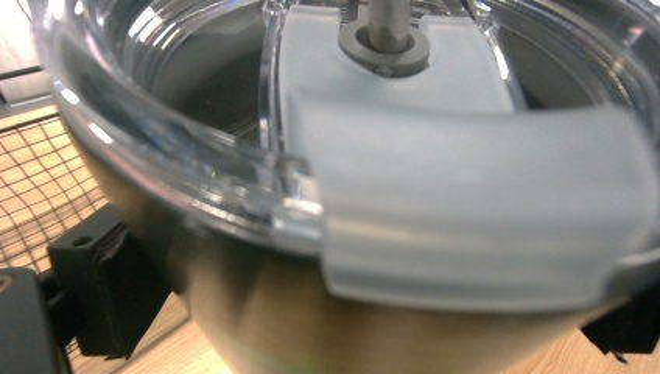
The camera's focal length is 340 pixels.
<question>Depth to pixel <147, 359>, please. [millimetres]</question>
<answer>213</answer>
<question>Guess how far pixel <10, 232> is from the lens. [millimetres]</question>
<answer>266</answer>
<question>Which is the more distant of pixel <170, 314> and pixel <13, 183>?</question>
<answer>pixel <13, 183></answer>
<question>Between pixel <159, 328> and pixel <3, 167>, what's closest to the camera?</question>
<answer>pixel <159, 328></answer>
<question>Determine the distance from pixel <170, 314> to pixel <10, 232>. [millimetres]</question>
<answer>156</answer>
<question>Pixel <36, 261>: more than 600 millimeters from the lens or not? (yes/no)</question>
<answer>No.</answer>
